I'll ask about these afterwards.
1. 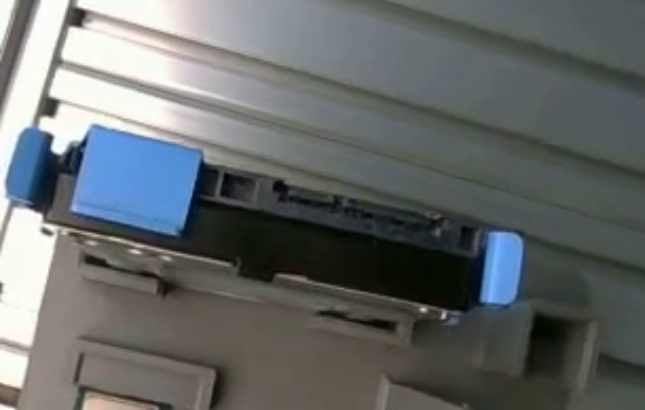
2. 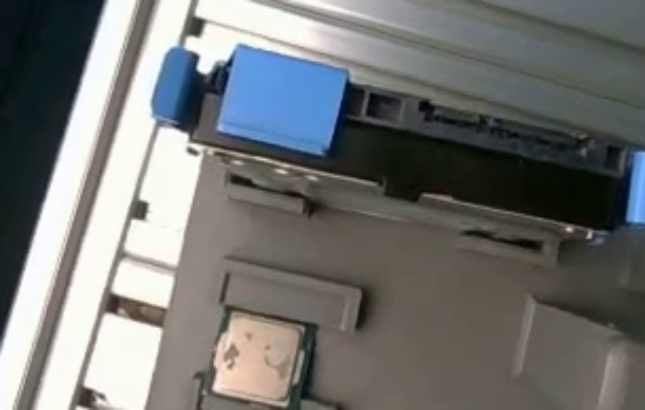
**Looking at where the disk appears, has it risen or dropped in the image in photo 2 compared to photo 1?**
risen

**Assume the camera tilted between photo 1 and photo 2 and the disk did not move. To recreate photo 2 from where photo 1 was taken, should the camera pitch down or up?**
down

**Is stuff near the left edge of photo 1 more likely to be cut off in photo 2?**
no

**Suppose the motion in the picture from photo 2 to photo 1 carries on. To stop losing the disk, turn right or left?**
left

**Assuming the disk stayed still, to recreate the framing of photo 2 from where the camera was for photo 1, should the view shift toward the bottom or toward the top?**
toward the bottom

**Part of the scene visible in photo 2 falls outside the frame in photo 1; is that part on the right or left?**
left

